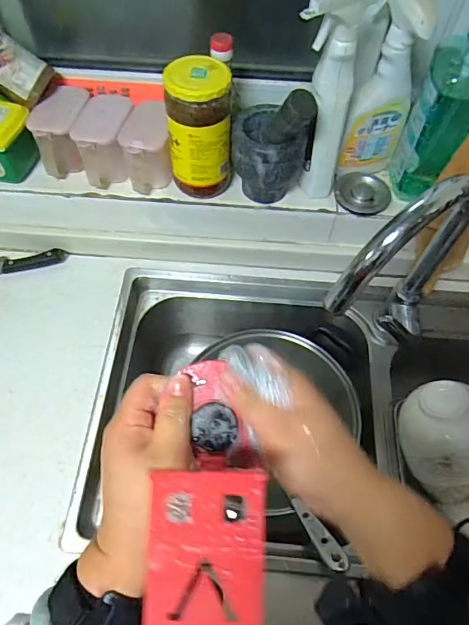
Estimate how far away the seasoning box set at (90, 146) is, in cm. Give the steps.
Opposite edges: (27, 126), (169, 150)
Physical size ≈ 21.4 cm
Size in the image = √((169 − 27)² + (150 − 126)²) = 144 px
Focal length ≈ 450 px
Distance from the camera = focal length × physical size / size in the image = 450 × 21.4 / 144 = 66.9 cm
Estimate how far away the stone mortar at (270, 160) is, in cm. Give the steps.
Opposite edges: (269, 104), (269, 205)
Physical size ≈ 14.2 cm
Size in the image = 205 − 104 = 101 px
Distance from the camera = focal length × physical size / size in the image = 450 × 14.2 / 101 = 63.3 cm
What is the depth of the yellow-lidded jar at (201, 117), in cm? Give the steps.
Opposite edges: (197, 55), (197, 198)
Physical size ≈ 19.5 cm
Size in the image = 198 − 55 = 143 px
Distance from the camera = focal length × physical size / size in the image = 450 × 19.5 / 143 = 61.4 cm
